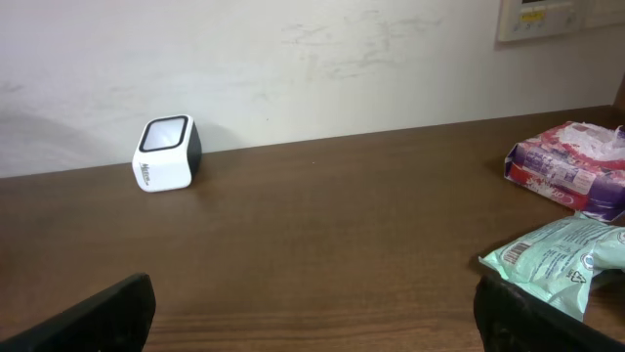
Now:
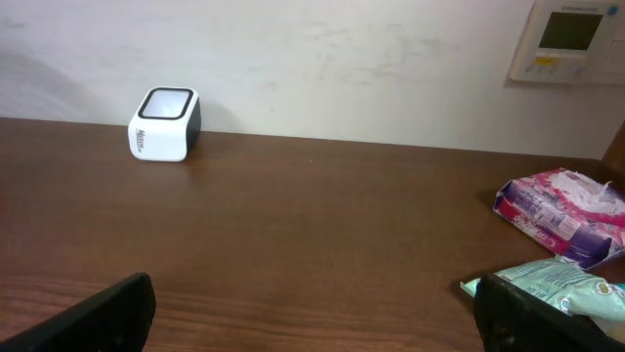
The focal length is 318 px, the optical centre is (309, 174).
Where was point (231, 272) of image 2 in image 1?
[249, 286]
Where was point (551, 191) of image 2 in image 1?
[560, 147]
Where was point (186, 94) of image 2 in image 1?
[181, 121]
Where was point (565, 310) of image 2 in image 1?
[591, 267]
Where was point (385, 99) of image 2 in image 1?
[376, 87]
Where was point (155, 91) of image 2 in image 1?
[152, 123]
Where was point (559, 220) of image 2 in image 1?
[572, 175]
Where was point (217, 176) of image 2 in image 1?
[224, 194]
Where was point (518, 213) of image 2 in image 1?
[529, 176]
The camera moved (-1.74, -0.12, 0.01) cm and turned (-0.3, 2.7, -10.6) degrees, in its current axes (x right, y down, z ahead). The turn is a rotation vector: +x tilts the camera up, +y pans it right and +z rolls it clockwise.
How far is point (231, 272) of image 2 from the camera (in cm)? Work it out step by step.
Match in image 1: (249, 286)
Lens distortion: small
With the camera's turn undone = (249, 286) rotated by (0.3, -2.7, 10.6) degrees = (214, 271)
Disparity in x = 214 - 231 = -17 px
Pixels from centre = 214 - 309 = -95 px
Depth = (focal length * move right - pixels from centre * move ahead) / disparity = (318 * (-1.74) - (-95) * 0.01) / (-17) = (-553.32 - (-0.95)) / (-17) = -552.37 / (-17) = 32.5 cm
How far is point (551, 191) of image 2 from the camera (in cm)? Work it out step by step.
Match in image 1: (560, 147)
Lens distortion: small
With the camera's turn undone = (560, 147) rotated by (0.3, -2.7, 10.6) degrees = (537, 190)
Disparity in x = 537 - 551 = -14 px
Pixels from centre = 537 - 309 = 228 px
Depth = (focal length * move right - pixels from centre * move ahead) / disparity = (318 * (-1.74) - 228 * 0.01) / (-14) = (-553.32 - 2.28) / (-14) = -555.6 / (-14) = 39.7 cm
